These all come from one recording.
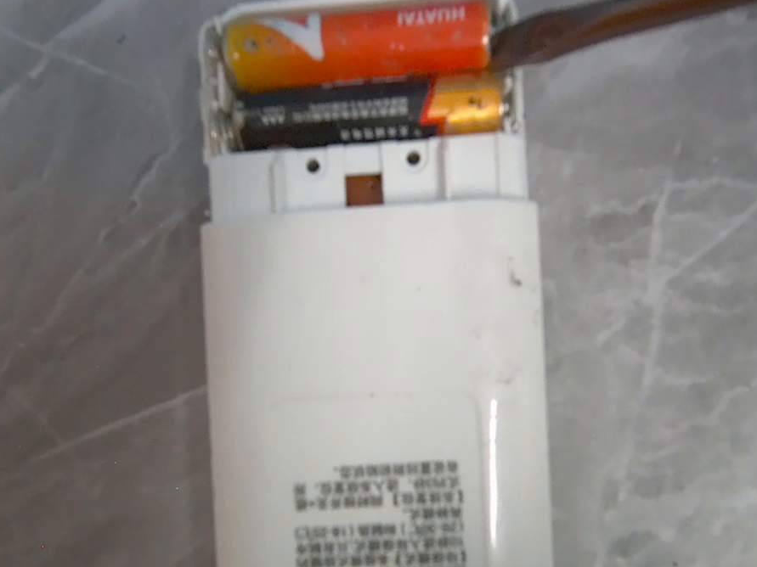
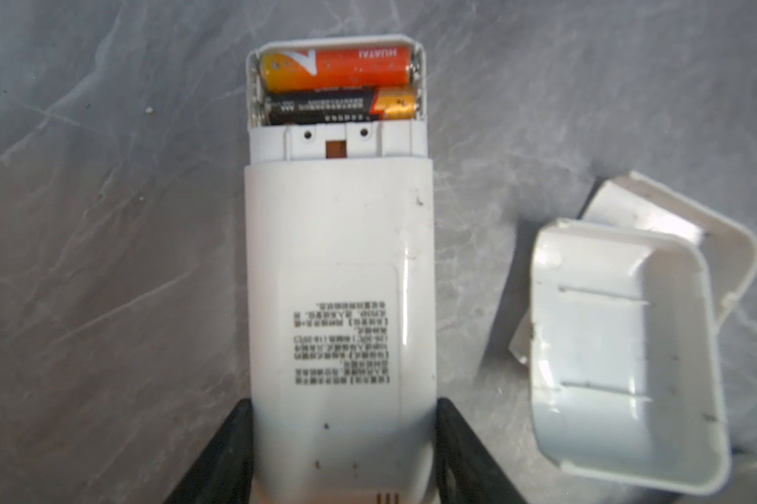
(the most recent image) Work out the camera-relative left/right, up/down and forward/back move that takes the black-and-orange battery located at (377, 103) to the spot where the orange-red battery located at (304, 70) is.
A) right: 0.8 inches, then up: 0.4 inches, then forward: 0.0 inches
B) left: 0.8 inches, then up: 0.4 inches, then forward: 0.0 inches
B) left: 0.8 inches, then up: 0.4 inches, then forward: 0.0 inches
